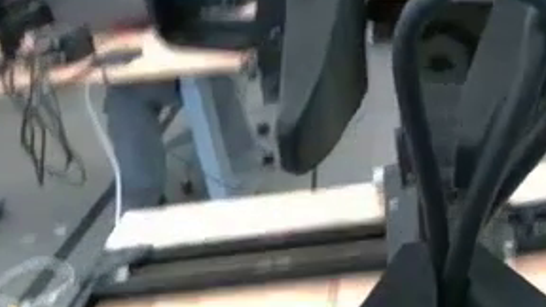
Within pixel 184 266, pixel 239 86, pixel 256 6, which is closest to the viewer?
pixel 256 6

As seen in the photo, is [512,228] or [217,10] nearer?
[217,10]

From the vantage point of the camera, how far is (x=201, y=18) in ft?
0.685

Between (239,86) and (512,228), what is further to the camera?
(239,86)

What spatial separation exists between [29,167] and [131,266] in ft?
9.983

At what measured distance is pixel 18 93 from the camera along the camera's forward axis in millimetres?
1921

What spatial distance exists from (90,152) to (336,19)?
3182 millimetres

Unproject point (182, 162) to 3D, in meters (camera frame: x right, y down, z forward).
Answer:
(-0.377, 0.039, 2.810)

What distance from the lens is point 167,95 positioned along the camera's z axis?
264.3 centimetres

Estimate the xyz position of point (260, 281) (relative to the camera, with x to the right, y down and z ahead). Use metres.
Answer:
(-0.010, 0.130, 0.633)

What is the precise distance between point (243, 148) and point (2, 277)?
1.016 metres

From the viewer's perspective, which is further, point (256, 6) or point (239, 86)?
point (239, 86)

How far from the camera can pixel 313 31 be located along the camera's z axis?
0.431 feet

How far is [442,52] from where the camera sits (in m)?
0.182

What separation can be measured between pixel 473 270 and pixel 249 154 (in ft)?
8.494

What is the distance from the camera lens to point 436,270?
92 millimetres

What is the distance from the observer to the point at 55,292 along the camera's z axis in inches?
92.37

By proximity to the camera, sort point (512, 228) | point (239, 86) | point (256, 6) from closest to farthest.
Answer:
point (256, 6)
point (512, 228)
point (239, 86)

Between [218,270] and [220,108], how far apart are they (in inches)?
68.35

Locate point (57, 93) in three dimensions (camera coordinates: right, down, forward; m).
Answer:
(-0.629, -0.178, 1.999)

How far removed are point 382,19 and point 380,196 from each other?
0.561 m

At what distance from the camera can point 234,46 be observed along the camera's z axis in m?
0.209

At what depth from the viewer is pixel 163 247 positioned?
2.298ft
